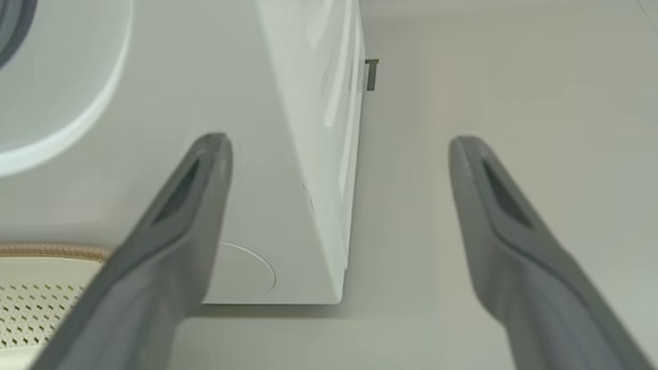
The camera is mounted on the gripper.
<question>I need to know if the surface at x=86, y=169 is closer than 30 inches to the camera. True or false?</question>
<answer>true</answer>
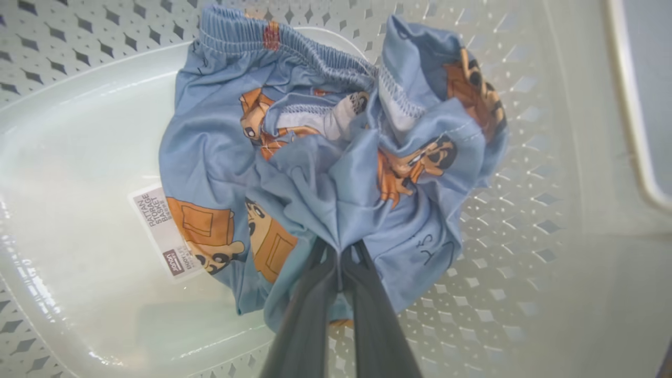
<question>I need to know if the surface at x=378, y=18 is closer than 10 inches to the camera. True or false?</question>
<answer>true</answer>
